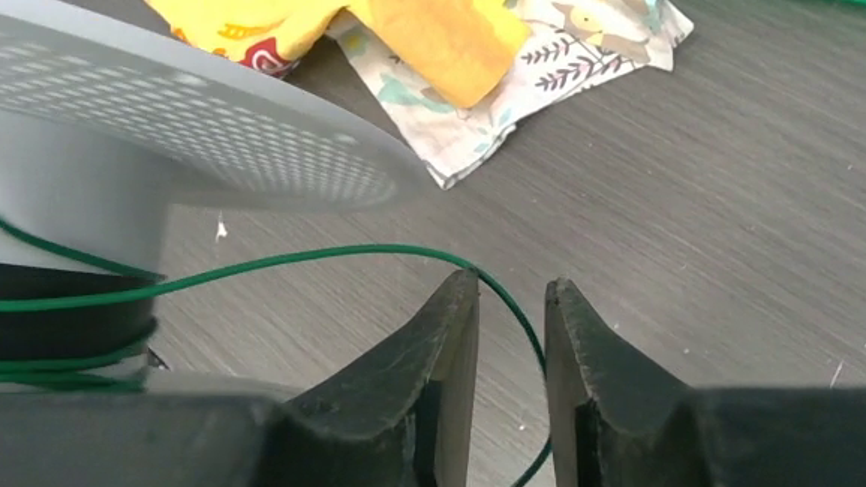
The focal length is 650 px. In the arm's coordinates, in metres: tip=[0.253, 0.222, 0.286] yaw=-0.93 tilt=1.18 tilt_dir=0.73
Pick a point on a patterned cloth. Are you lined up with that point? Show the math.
Patterned cloth: pixel (607, 27)
Spot straight below the gripper: (609, 367)
Gap right in the image ≈ 0.011 m
Gap up in the image ≈ 0.229 m
Image right, in the arm's axes = (cos(yaw), sin(yaw)) = (cos(-0.93), sin(-0.93)) = (0.598, -0.802)
Image up, in the arm's axes = (-sin(yaw), cos(yaw)) = (0.802, 0.598)
Move = gap right × image right + gap up × image up = 0.011 × (0.598, -0.802) + 0.229 × (0.802, 0.598) = (0.190, 0.128) m
Target = tip + move = (0.253, 0.222) + (0.190, 0.128) = (0.443, 0.350) m
Length of the move = √(0.190² + 0.128²) = 0.229 m
Lined up (within 0.02 m)? 0.229 ≥ 0.02, so no
